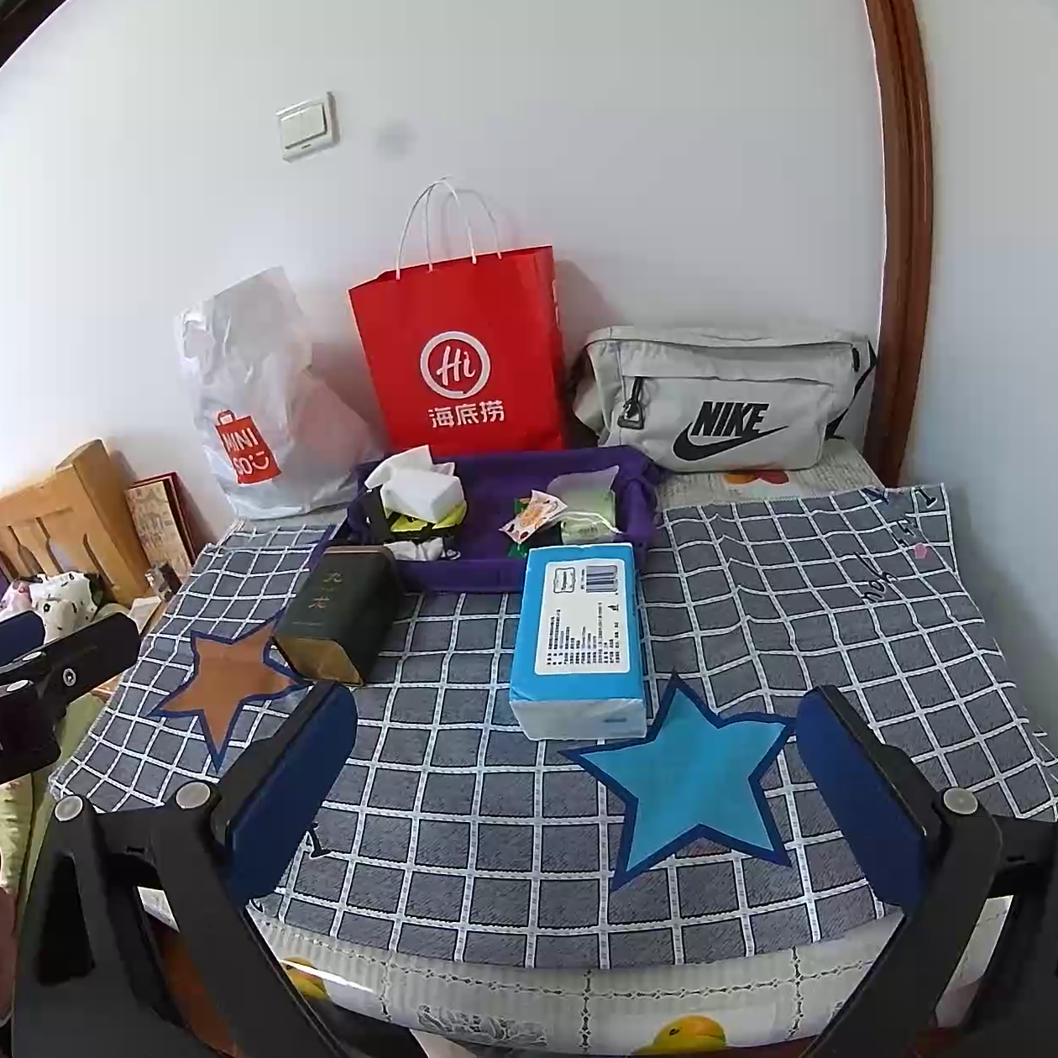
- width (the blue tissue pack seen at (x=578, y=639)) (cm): 8.8
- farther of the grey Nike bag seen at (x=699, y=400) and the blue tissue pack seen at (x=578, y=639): grey Nike bag
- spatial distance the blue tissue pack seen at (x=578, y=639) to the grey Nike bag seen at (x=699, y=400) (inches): 13.6
